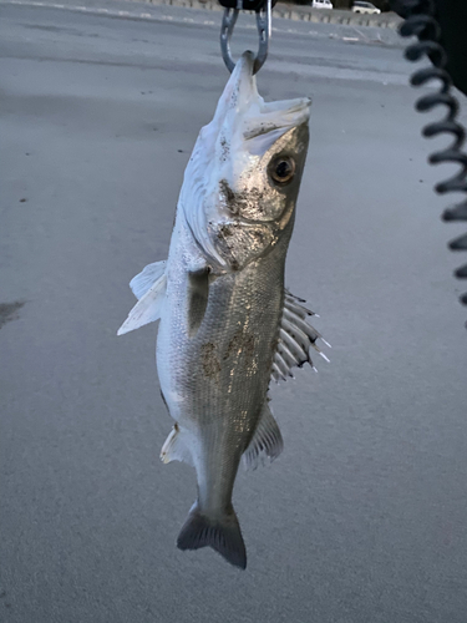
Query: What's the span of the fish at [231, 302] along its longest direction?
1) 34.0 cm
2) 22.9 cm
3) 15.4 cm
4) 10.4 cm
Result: 1) 34.0 cm
